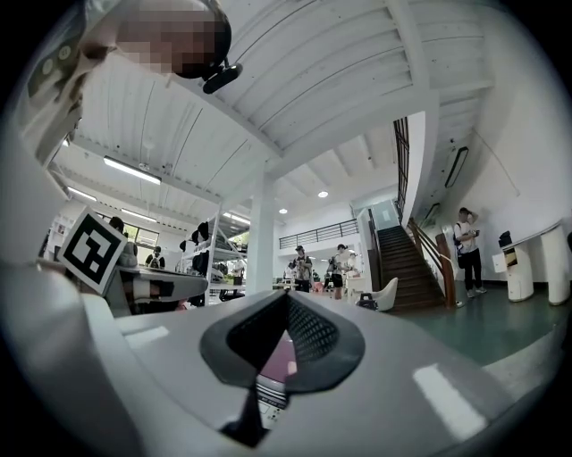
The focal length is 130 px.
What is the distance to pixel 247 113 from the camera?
1.28 meters

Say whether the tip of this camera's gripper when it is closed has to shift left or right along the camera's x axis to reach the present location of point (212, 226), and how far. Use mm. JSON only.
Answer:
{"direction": "left", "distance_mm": 1051}

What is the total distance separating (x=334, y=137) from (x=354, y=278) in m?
2.80

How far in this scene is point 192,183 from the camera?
2.35 metres

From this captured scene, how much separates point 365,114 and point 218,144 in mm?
1901

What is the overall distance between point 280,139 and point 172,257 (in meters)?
5.61

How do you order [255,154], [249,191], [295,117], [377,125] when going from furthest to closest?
[249,191], [255,154], [295,117], [377,125]

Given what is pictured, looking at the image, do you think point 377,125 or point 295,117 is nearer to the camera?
point 377,125

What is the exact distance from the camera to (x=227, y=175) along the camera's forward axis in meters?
2.25

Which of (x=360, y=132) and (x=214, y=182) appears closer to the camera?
(x=360, y=132)

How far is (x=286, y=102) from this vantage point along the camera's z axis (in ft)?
3.86

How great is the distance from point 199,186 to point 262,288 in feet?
8.01

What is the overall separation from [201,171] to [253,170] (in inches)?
38.70

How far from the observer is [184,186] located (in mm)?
2264

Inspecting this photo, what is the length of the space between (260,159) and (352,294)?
3269 millimetres

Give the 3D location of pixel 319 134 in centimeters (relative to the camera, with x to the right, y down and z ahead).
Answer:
(35.1, -109.3, 142.1)

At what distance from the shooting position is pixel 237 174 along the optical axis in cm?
224.8

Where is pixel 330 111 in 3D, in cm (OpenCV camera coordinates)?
(46.6, -133.5, 126.0)

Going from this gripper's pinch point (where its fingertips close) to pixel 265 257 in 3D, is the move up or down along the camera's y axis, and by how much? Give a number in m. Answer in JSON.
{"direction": "down", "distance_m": 0.338}

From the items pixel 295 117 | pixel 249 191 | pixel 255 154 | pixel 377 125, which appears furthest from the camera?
pixel 249 191

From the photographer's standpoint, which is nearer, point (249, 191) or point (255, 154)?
point (255, 154)

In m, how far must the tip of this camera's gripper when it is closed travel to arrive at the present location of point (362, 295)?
1.65

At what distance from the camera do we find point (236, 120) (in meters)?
1.21

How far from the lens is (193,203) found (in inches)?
120.05

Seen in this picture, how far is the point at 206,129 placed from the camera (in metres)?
1.39

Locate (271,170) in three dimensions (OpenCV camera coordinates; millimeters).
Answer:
(-282, -798, 1892)

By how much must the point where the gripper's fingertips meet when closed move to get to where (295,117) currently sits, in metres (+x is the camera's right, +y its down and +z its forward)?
(0.067, -1.344, 1.250)
